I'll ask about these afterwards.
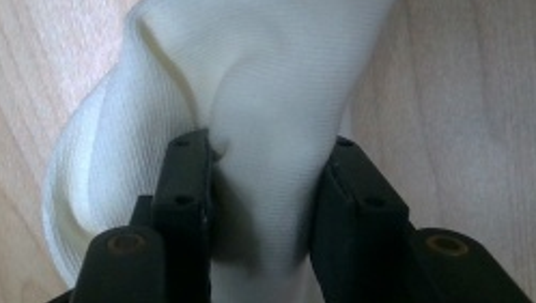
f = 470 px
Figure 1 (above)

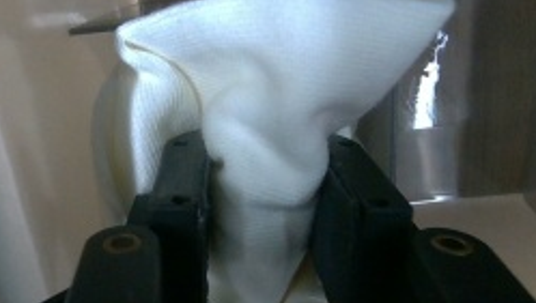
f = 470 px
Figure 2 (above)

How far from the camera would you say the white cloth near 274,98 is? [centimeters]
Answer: roughly 9.0 centimeters
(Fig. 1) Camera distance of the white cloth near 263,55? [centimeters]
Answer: roughly 8.8 centimeters
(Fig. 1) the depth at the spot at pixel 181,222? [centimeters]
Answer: roughly 7.4 centimeters
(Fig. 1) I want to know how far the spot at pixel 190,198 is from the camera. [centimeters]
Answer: roughly 7.7 centimeters
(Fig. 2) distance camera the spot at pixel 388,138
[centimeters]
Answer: roughly 14.7 centimeters
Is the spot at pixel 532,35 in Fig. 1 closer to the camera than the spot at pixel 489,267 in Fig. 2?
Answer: no
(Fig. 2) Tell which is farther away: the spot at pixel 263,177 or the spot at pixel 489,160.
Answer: the spot at pixel 489,160
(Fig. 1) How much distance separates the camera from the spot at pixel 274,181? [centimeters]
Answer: roughly 9.0 centimeters
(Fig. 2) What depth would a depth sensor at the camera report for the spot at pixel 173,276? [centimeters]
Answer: roughly 7.7 centimeters
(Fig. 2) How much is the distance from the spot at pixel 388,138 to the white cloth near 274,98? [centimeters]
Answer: roughly 6.7 centimeters
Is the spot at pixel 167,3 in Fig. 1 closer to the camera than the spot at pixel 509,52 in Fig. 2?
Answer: yes
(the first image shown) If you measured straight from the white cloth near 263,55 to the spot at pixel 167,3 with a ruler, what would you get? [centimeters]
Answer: roughly 2.1 centimeters
